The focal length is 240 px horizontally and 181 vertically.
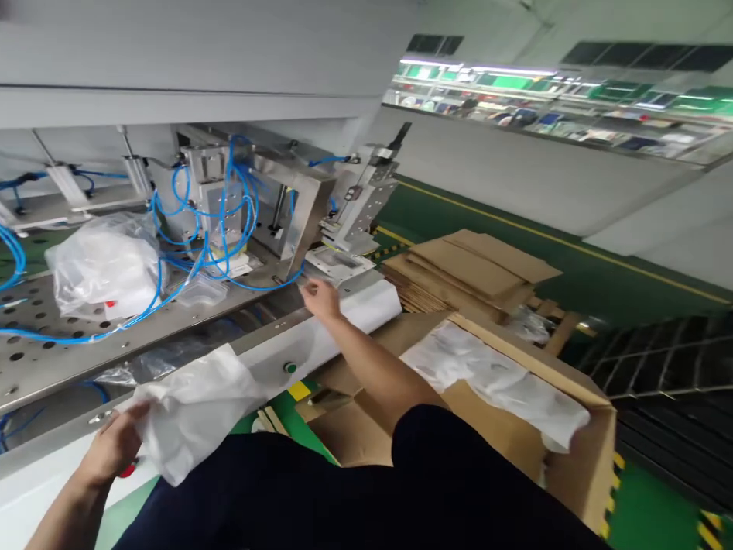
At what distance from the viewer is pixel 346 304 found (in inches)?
28.94

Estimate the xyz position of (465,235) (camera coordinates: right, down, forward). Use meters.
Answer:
(0.783, -0.462, 2.656)

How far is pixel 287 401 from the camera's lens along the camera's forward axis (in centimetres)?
138.3

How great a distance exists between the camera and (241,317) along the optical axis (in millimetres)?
890

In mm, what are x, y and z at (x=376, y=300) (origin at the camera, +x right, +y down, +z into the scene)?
(25, 97, 780)

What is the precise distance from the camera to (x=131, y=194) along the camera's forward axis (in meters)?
0.458

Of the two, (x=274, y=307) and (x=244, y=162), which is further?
(x=274, y=307)

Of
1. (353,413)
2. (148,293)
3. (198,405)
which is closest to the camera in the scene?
(198,405)

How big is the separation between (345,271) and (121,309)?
0.575 m

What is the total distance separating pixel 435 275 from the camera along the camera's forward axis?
212.2 centimetres

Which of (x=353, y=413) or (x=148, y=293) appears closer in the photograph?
(x=148, y=293)

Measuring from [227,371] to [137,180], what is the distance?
61.9 cm

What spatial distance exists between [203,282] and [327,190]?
15.82 inches

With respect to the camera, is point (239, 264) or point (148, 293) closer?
point (148, 293)

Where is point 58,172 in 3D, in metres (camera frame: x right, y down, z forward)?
(-0.593, -0.284, 0.295)

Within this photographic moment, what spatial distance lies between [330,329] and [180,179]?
0.494 m

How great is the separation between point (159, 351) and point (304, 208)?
0.752m

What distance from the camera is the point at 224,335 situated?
0.795 m

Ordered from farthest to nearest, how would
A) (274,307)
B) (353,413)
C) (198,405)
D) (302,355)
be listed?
1. (274,307)
2. (302,355)
3. (353,413)
4. (198,405)

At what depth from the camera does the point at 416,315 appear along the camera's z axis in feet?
3.048

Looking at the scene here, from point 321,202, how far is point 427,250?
6.262 feet

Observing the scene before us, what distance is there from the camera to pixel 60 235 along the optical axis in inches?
15.61

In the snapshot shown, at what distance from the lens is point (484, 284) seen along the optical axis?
7.162ft
